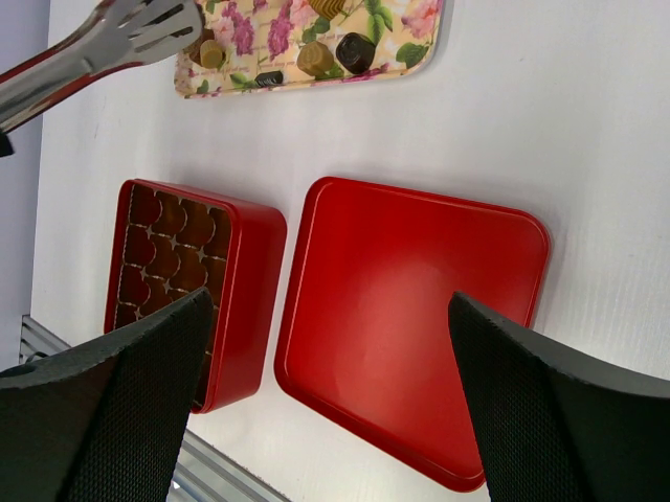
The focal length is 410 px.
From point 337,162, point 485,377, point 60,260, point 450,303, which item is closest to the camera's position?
point 485,377

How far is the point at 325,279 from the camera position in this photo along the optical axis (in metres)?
0.337

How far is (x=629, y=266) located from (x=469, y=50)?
165 mm

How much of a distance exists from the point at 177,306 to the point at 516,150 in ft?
0.722

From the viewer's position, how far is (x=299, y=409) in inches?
13.95

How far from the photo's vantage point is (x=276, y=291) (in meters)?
0.367

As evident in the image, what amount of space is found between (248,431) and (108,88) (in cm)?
48.0

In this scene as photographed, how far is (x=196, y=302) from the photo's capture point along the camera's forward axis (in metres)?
0.131

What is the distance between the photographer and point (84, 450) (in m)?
0.074

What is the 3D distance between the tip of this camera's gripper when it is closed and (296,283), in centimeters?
20.5

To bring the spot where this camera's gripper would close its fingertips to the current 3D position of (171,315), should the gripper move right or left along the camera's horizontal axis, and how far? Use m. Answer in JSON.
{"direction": "left", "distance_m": 0.043}

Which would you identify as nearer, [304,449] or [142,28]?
[142,28]

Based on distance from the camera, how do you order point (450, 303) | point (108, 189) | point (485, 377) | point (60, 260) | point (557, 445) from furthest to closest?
1. point (60, 260)
2. point (108, 189)
3. point (450, 303)
4. point (485, 377)
5. point (557, 445)

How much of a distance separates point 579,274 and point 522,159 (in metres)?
0.076

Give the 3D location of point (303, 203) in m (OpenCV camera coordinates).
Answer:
(-0.029, -0.040, 0.351)

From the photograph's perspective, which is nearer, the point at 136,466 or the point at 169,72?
the point at 136,466

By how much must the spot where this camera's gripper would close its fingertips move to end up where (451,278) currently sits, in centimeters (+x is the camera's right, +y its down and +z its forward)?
(8.0, 0.1, 12.6)

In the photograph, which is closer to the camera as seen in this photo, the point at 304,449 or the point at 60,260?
the point at 304,449

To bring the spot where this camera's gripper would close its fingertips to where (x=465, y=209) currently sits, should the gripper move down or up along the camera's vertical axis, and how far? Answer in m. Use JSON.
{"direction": "up", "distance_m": 0.045}

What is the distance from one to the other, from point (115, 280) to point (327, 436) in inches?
10.80

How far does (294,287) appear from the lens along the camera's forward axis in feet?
1.154

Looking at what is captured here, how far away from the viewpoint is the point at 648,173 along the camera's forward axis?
0.702 ft

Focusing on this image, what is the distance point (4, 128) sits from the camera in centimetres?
24.6

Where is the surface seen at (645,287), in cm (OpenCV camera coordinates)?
(16.4, 1.9, 21.5)

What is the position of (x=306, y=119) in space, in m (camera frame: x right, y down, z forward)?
(-0.026, -0.111, 0.349)

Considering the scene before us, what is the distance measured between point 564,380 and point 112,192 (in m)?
0.589

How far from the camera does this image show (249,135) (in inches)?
15.32
